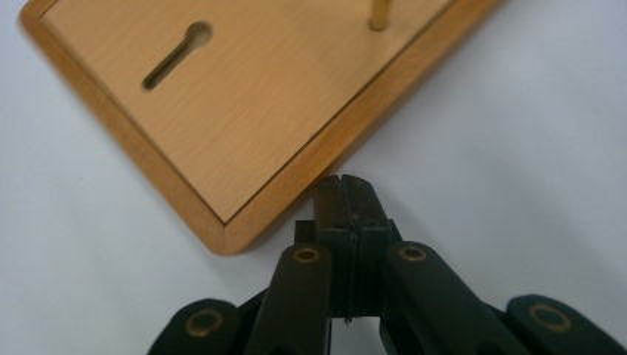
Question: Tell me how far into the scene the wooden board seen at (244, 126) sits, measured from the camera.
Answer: 5.6 in.

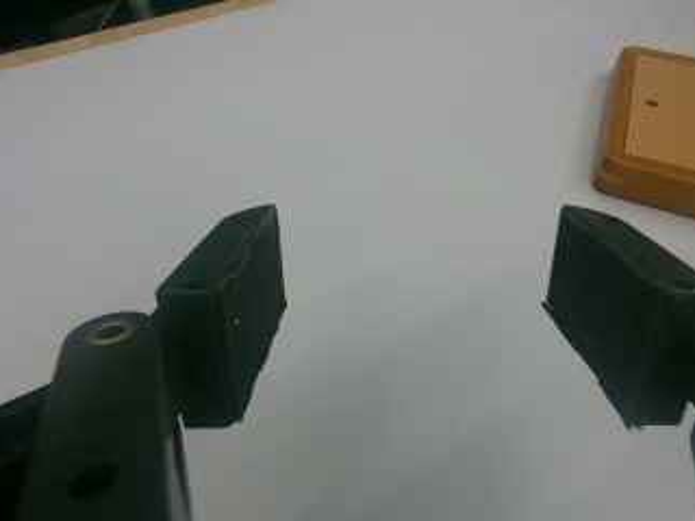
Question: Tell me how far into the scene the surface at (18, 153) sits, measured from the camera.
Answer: 10.7 in.

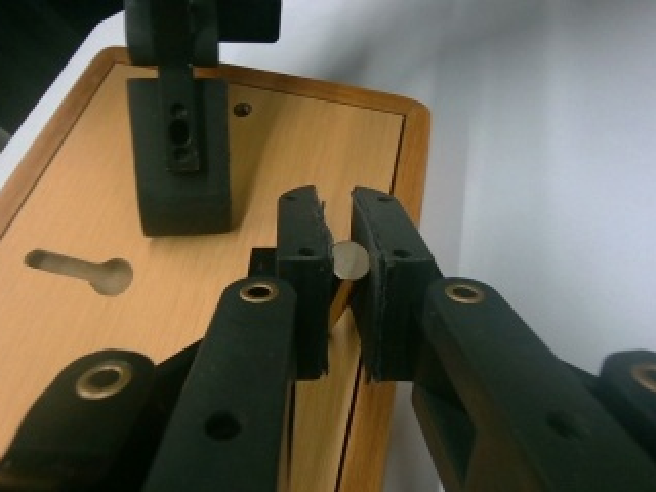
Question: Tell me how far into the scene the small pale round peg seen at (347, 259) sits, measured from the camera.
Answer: 3.6 in.

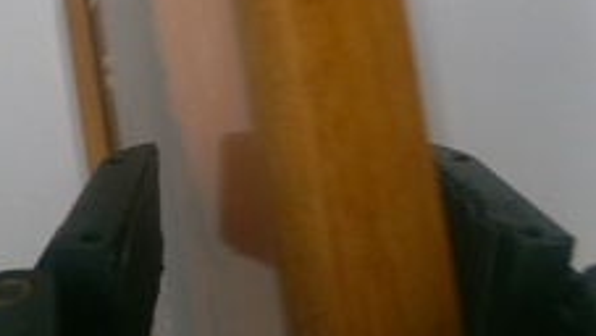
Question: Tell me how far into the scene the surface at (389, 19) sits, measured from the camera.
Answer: 2.5 in.

